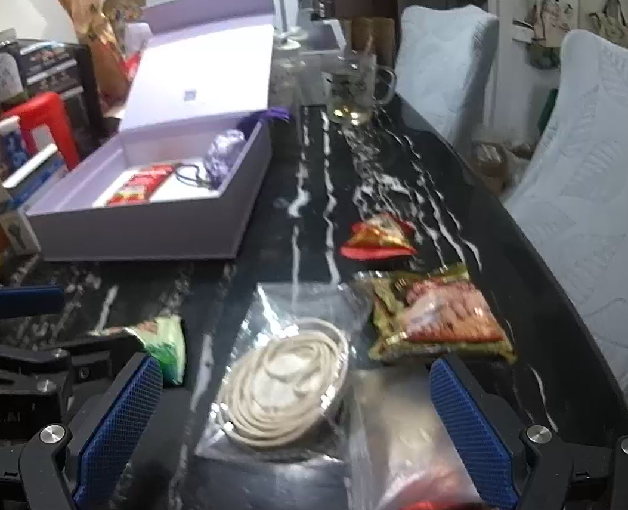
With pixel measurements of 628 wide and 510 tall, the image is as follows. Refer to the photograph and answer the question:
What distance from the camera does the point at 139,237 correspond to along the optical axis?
0.295 meters

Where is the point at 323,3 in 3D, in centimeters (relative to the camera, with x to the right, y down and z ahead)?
(13.4, -266.8, 325.2)

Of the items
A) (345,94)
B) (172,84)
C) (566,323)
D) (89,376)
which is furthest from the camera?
(345,94)

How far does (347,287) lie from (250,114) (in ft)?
0.993

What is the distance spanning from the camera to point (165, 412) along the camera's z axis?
0.626 ft

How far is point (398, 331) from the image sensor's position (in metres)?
0.184

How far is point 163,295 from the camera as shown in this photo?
0.272 m

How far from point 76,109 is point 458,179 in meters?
0.571

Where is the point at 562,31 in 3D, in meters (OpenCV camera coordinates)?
(1.440, -1.262, 1.448)

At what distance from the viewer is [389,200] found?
36.1 centimetres

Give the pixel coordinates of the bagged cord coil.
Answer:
(286,394)

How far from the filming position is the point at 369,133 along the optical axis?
0.517m

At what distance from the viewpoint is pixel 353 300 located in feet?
0.731

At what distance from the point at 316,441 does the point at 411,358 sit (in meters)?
0.062

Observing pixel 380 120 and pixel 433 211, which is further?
pixel 380 120

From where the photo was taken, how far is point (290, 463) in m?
0.166

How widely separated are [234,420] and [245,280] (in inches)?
4.93

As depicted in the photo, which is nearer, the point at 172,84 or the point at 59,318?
the point at 59,318
